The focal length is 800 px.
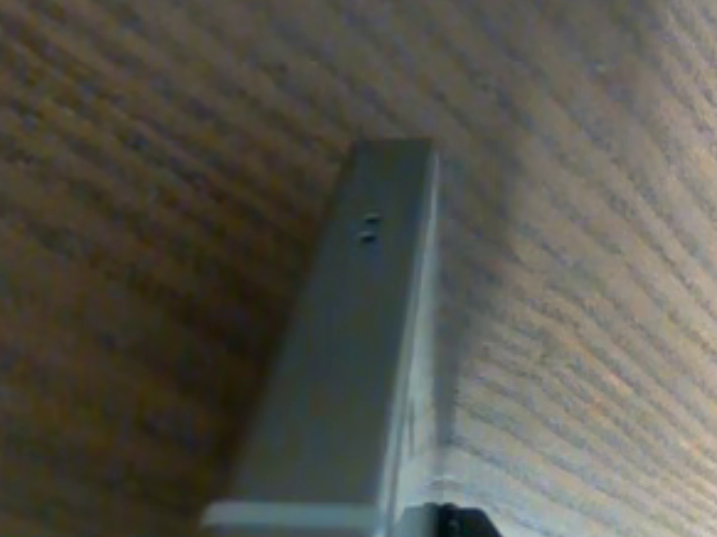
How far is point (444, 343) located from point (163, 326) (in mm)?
36

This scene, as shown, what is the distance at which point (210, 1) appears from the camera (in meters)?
0.07

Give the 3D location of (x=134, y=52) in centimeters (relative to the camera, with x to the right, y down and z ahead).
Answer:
(-1.9, -1.8, 6.9)

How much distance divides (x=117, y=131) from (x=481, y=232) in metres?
0.04

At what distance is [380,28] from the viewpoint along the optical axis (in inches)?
3.10

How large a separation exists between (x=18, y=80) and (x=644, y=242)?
81mm

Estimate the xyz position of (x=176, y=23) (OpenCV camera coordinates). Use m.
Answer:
(-0.016, -0.021, 0.070)

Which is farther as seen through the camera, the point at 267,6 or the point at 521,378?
the point at 521,378

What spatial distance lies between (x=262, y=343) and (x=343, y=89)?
0.093 ft

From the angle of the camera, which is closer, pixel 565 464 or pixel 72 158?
pixel 72 158

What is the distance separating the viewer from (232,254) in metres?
0.08

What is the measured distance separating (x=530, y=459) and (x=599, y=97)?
0.175ft

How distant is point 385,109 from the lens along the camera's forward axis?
8.2cm

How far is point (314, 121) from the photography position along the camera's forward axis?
0.08 metres

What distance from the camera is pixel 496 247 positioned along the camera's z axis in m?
0.10

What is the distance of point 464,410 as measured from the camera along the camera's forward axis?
0.11 m

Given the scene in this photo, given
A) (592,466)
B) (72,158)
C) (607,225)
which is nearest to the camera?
(72,158)

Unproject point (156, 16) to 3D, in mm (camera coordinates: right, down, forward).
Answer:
(-17, -22, 69)

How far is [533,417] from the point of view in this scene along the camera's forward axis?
11.3 cm

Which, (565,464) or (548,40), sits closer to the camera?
(548,40)

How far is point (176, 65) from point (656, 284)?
0.08 m

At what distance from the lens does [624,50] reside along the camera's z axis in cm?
9.4

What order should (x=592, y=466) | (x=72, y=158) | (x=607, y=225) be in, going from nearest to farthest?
(x=72, y=158), (x=607, y=225), (x=592, y=466)
